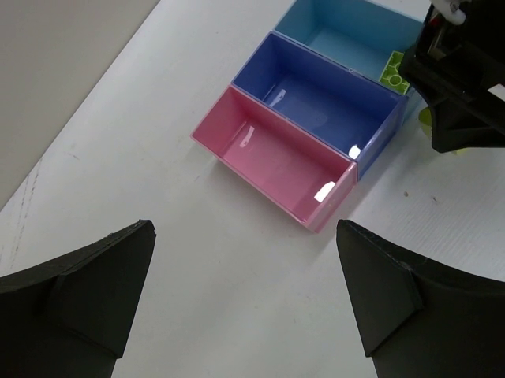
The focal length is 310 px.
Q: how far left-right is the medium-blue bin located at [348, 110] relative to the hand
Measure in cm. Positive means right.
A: +11.5
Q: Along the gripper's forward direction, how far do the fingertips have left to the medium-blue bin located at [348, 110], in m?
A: 0.219
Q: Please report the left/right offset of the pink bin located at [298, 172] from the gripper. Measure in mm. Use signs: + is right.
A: +58
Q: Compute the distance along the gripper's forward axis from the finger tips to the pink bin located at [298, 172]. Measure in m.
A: 0.166
